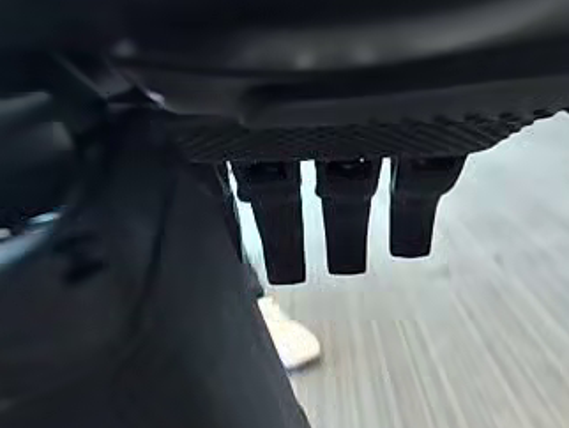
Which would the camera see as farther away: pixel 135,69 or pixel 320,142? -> pixel 320,142
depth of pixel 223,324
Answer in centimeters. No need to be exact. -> 7
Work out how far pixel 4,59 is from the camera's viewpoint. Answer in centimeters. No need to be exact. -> 5
